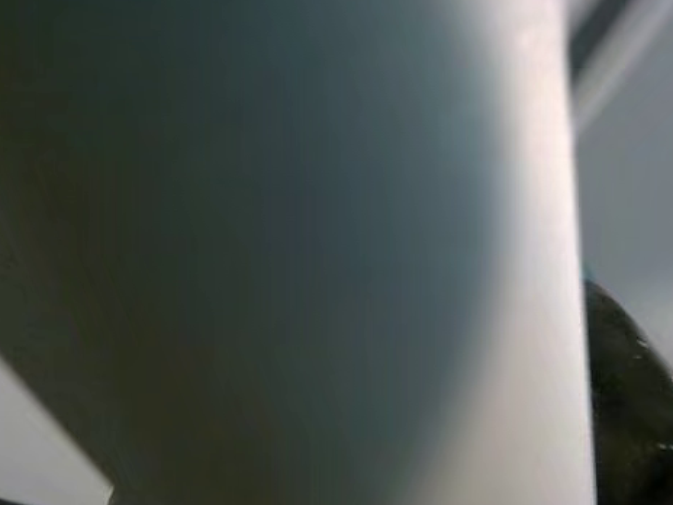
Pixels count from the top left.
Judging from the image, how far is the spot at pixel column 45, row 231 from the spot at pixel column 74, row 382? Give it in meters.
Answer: About 0.046 m apart.
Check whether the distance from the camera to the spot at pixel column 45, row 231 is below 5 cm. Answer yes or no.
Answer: no
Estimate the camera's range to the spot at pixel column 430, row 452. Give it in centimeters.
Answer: About 9.6 cm from the camera.
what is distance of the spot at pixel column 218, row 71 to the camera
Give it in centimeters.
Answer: It's 8.8 cm away.
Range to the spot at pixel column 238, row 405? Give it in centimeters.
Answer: Approximately 9.1 cm.
